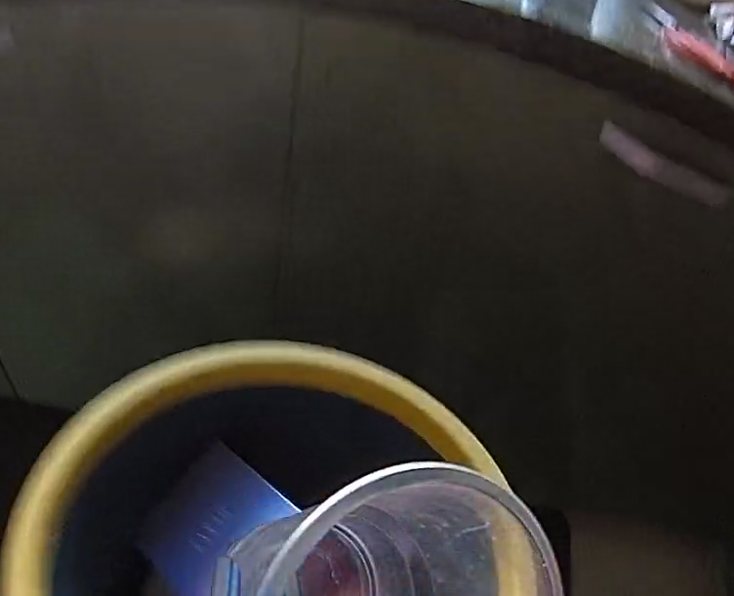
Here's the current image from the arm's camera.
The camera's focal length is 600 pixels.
Query: please estimate depth for point column 223, row 224
Result: 0.557 m or so.
Query: closer one? point column 642, row 226 / point column 172, row 515
Result: Looks like point column 172, row 515.
Query: As seen in the photo, which lies farther from the camera: point column 420, row 64 or point column 580, row 539?
Result: Point column 580, row 539 lies farther out.
Query: Checking: how far is point column 193, row 369 from my camera right now?
Result: It's about 0.280 m away.
